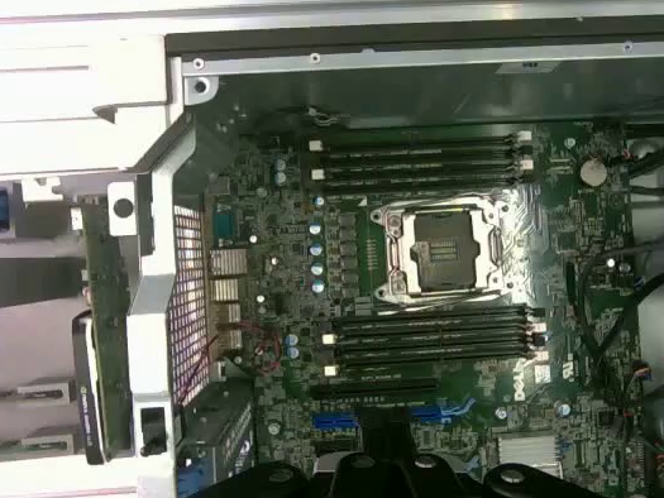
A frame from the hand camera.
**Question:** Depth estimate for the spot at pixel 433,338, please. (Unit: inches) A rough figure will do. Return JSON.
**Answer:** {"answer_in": 14}

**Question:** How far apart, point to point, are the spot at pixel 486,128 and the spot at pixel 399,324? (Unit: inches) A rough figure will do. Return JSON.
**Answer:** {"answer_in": 6}

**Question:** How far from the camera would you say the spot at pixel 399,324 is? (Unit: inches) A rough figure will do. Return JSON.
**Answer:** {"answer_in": 14}

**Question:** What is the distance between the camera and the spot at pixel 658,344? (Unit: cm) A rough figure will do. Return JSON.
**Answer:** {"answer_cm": 36}

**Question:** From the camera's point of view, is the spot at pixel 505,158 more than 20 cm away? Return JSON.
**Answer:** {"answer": true}

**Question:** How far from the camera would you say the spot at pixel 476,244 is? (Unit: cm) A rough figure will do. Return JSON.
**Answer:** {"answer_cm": 36}

